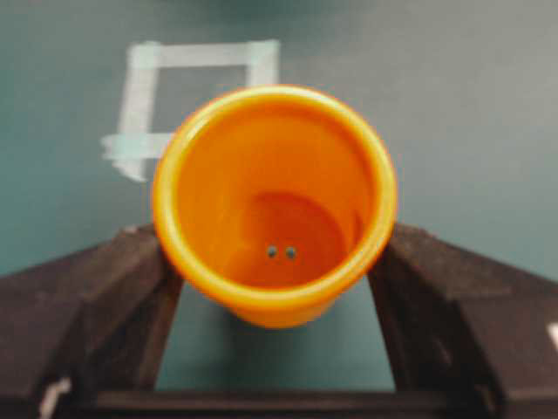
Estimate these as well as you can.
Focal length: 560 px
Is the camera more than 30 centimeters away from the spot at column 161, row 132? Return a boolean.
false

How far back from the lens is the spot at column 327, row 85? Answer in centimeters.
About 23.4 centimeters from the camera.

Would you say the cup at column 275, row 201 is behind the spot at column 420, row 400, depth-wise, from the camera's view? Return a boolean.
true

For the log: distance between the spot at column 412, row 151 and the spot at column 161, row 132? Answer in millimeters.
That's roughly 101 millimeters.

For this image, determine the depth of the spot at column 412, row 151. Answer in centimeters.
I'd estimate 21.7 centimeters.

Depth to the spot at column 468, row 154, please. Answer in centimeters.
Its depth is about 21.5 centimeters.

